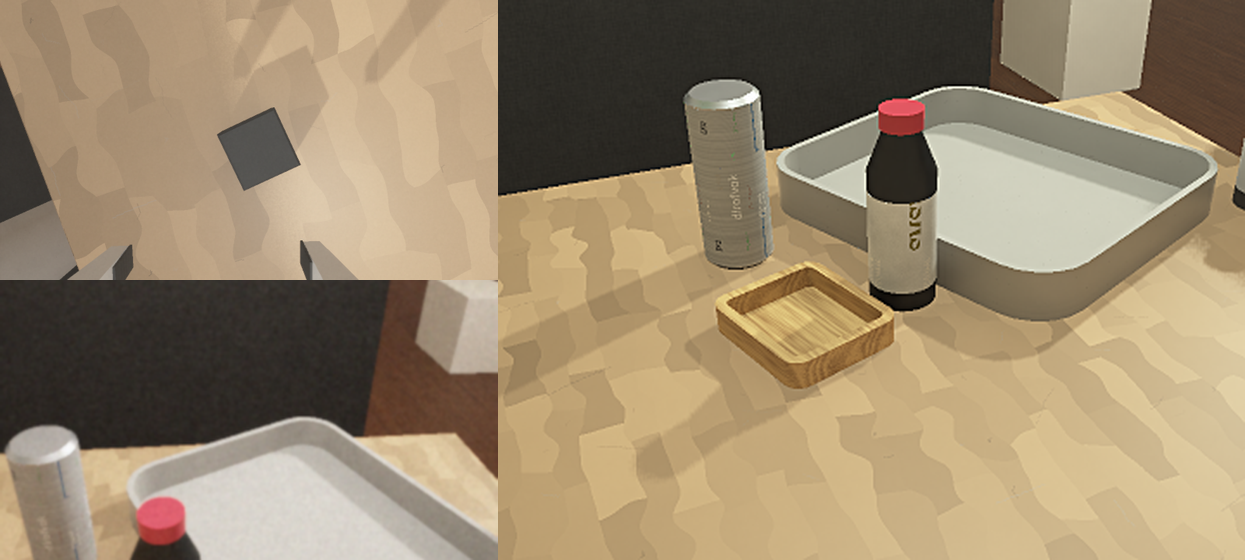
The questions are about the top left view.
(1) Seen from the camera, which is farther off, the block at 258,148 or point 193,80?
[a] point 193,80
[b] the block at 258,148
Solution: [a]
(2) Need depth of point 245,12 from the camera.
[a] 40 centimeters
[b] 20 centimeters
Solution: [b]
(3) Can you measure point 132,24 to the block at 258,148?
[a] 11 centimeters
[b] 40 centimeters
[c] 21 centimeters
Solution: [a]
